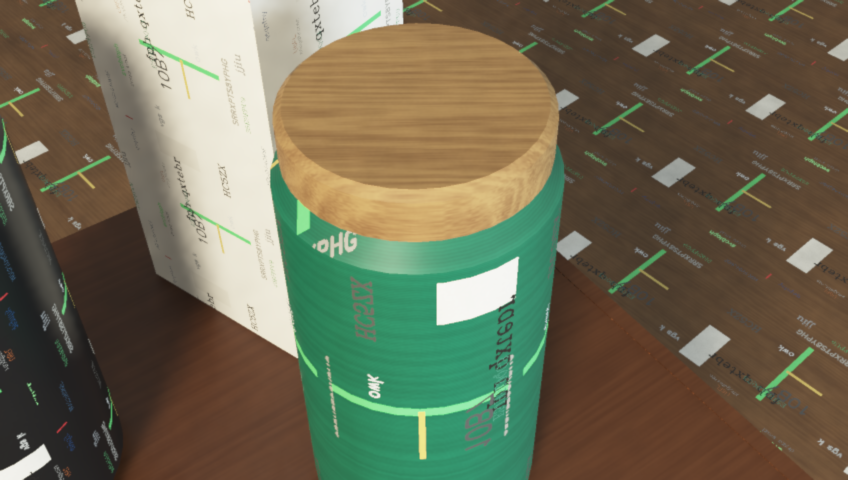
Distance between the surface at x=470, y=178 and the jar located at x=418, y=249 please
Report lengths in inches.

0.8 inches

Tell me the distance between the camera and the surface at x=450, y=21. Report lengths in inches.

53.5 inches

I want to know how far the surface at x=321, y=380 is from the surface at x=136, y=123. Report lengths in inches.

4.6 inches

